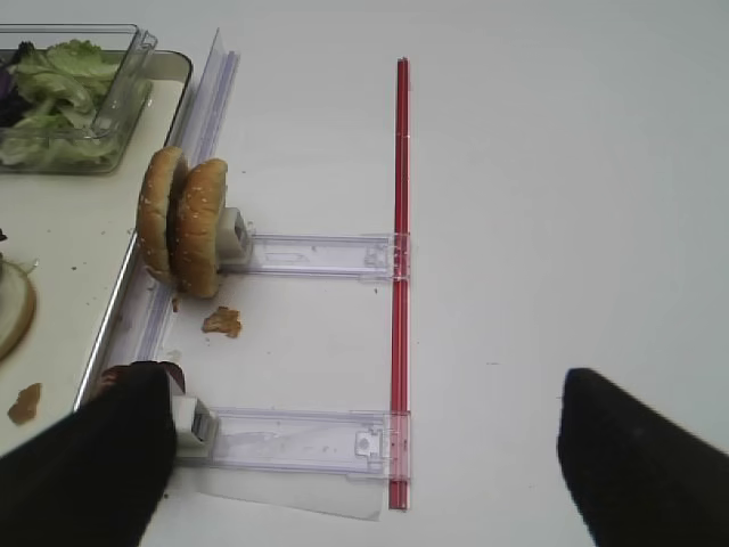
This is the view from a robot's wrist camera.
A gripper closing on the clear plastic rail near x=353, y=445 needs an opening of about 34 mm.
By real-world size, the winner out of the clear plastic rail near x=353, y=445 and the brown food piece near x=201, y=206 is the clear plastic rail.
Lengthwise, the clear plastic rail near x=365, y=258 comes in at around 114 mm.
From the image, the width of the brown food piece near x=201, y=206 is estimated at 25 mm.
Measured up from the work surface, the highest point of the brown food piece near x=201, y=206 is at 79 mm.
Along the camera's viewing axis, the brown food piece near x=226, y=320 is 377 mm out.
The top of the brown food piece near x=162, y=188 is 94 mm above the work surface.
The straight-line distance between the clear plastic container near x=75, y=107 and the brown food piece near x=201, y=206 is 204 mm.
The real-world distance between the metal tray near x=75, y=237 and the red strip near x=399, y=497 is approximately 296 mm.
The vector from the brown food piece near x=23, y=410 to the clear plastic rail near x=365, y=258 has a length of 236 mm.
